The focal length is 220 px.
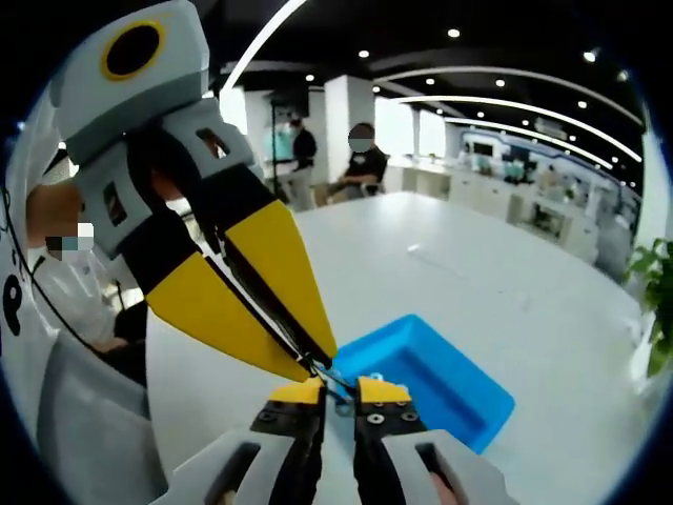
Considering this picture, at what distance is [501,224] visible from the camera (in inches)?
27.48

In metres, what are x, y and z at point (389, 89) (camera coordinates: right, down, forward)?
(0.997, -3.553, 3.275)

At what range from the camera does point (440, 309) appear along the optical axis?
1.087 feet

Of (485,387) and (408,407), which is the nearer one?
(408,407)

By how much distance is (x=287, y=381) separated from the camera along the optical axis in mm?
234

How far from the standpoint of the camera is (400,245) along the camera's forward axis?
1.738 ft

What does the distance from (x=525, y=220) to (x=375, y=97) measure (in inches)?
141.06

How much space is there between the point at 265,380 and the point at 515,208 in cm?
285.3

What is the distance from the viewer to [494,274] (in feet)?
1.356

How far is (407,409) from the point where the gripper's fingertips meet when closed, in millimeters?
61

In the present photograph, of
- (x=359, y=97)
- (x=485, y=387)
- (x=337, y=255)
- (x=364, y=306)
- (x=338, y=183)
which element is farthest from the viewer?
(x=359, y=97)

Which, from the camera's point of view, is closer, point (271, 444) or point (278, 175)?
point (271, 444)

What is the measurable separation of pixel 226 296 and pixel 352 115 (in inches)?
153.11

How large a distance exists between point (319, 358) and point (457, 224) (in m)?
0.749

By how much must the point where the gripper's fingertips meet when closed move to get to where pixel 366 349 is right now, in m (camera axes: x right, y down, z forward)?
(0.026, 0.028, 0.111)

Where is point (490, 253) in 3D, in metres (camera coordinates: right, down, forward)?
(0.403, -0.044, 0.496)

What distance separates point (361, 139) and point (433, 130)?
376.3cm

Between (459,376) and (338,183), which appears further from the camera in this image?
(338,183)

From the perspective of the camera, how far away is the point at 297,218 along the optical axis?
725 mm

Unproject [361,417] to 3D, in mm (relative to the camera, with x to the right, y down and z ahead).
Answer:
(8, 54, 68)

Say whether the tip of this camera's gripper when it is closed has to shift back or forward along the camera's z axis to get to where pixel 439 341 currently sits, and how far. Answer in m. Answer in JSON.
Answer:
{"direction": "forward", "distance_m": 0.091}

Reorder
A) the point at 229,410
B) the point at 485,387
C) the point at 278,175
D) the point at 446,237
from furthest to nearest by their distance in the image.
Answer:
the point at 278,175
the point at 446,237
the point at 229,410
the point at 485,387

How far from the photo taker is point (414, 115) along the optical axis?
403.0cm

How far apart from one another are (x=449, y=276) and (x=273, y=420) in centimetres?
43.0

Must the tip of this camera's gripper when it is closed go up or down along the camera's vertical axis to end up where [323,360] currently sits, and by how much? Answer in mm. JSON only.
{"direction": "up", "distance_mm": 31}

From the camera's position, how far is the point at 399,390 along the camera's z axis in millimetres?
86

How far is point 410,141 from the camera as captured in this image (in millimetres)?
4316
